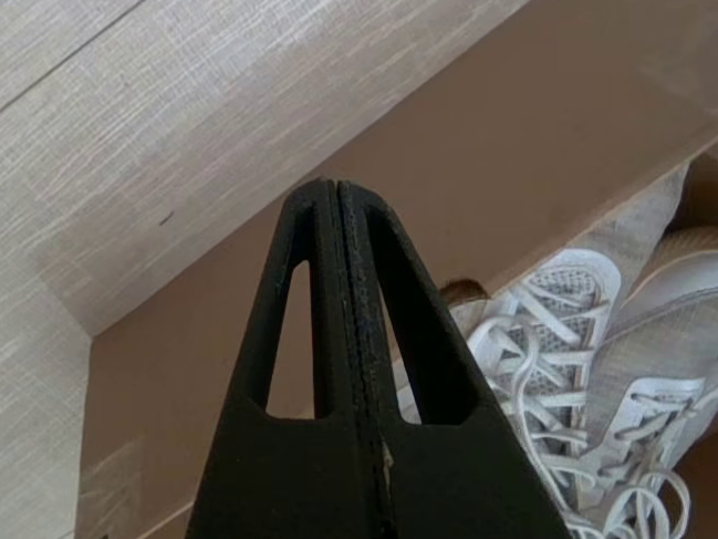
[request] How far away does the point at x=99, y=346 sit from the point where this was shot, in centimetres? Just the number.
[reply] 32.7
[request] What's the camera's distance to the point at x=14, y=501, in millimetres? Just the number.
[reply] 375
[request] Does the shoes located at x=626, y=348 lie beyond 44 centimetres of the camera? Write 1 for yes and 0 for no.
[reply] 0
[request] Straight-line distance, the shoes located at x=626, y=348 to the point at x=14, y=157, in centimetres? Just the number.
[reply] 26.3
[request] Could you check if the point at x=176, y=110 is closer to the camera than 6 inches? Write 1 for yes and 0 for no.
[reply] 0
